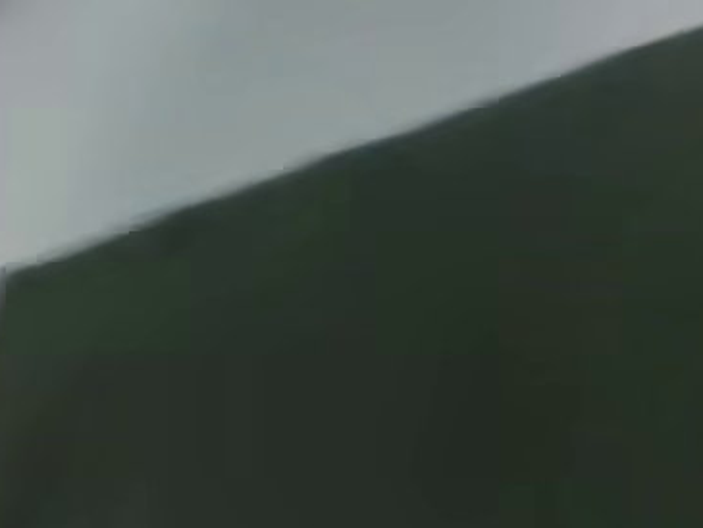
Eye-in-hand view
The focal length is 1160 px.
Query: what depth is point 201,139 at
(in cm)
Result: Its depth is about 72.4 cm.
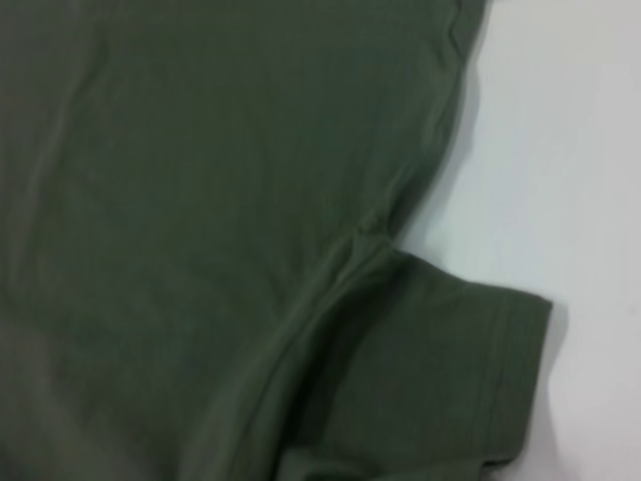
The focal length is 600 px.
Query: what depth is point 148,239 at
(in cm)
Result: Its depth is about 34.0 cm.
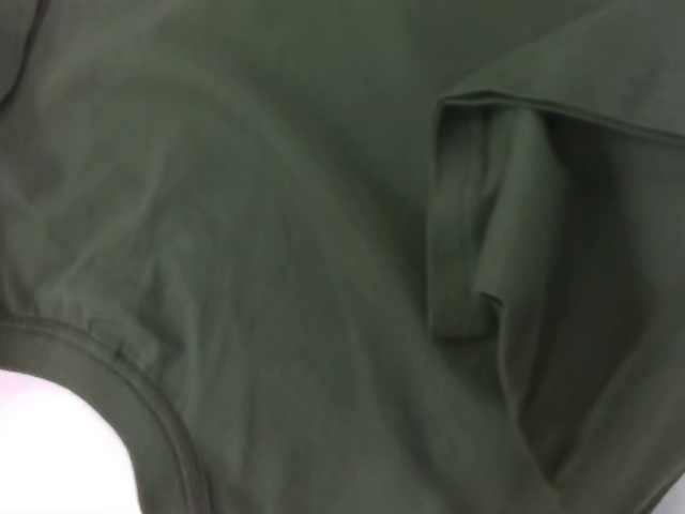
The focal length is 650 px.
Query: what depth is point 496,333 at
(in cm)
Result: Its depth is about 21.1 cm.
